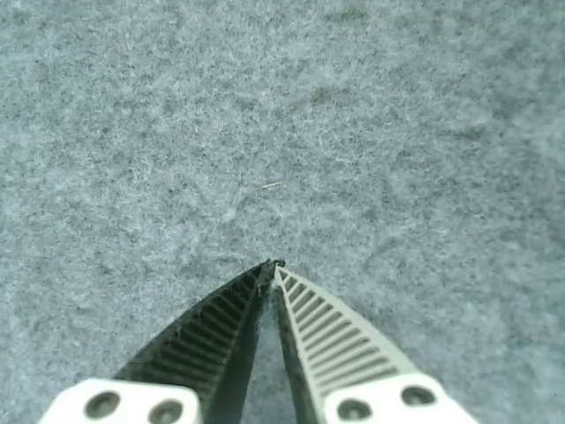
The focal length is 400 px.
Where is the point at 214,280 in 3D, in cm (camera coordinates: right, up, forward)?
(-2.4, -2.4, 14.1)

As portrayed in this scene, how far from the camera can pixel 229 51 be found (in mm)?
150

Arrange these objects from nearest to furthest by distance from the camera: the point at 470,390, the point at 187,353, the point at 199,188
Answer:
1. the point at 187,353
2. the point at 470,390
3. the point at 199,188

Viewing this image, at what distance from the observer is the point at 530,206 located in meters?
0.127

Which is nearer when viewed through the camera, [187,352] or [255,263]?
[187,352]

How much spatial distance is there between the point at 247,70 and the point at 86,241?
88 millimetres

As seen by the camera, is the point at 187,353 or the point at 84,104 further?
the point at 84,104

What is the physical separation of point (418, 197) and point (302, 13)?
0.079m

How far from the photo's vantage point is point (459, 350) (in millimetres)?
126

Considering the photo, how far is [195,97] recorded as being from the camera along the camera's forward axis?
0.493 feet

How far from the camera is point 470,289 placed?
127 mm

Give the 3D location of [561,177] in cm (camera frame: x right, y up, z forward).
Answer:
(8.9, 1.1, 12.6)

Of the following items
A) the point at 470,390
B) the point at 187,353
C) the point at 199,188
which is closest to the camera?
the point at 187,353

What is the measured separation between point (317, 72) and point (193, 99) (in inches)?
1.85

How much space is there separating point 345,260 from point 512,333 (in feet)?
0.181

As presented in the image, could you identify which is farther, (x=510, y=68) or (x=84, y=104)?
(x=84, y=104)

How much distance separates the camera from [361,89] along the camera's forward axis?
140 millimetres

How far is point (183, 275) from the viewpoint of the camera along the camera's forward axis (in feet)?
0.471

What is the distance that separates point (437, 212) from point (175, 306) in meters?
0.096

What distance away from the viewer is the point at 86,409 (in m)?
0.071

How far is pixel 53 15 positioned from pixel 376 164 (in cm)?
14.6

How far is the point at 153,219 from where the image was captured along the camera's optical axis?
0.485ft

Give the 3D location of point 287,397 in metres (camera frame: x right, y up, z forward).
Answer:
(0.002, -0.061, 0.130)
